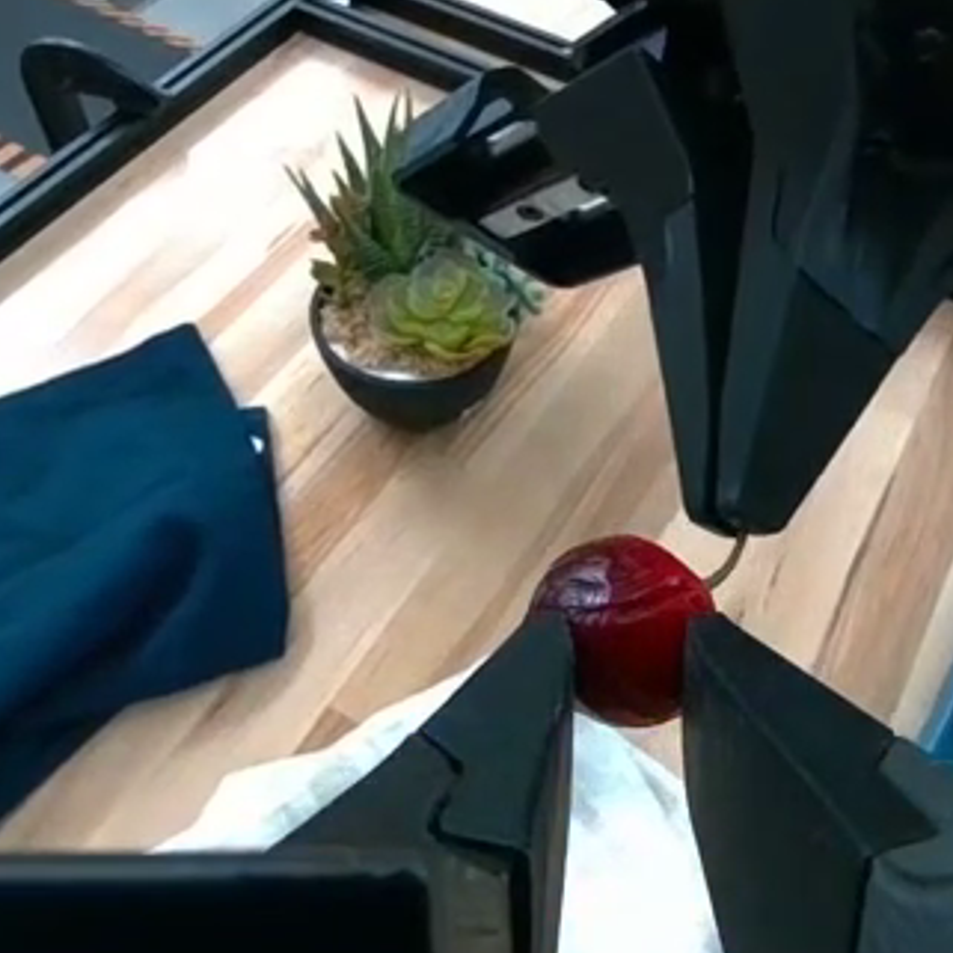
From the jaws, how far left or right is the red berry? Answer in centimetres.
Compared with the fingertips, the red berry sits off to the side by 0.2 cm to the left.

Estimate the left/right move needed to align the gripper with the small spiky potted plant. Answer in centimetres.
For the fingers to line up with the small spiky potted plant, the hand should shift 8.2 cm to the left.

What's the depth to the red berry? Answer in centimetres.
The camera sees the red berry at a depth of 10.6 cm.

Estimate how much forward motion is left before the fingertips come level with the small spiky potted plant. Answer in centimetres.
The gripper's remaining advance to be level with the small spiky potted plant is 37.1 cm.

